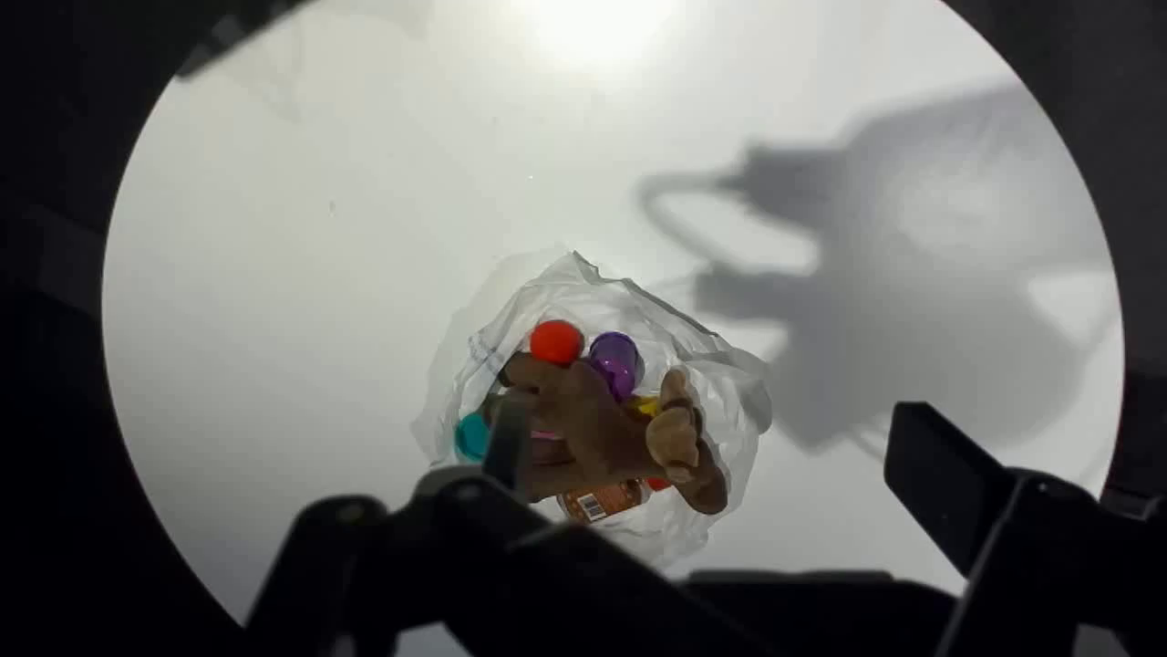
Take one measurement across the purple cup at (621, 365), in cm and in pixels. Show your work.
Physical size ≈ 5.5 cm
Edges: (601, 335), (635, 386)
Size in the image = √((635 - 601)² + (386 - 335)²) = 61 px
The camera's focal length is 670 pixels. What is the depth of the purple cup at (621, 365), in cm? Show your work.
Depth = focal length × physical size / size in the image = 670 × 5.5 / 61 = 60.4 cm
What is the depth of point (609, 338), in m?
0.604
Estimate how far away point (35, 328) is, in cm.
148.0
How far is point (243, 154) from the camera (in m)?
0.606
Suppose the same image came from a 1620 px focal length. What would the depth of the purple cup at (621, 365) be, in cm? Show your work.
Depth = focal length × physical size / size in the image = 1620 × 5.5 / 61 = 146.1 cm
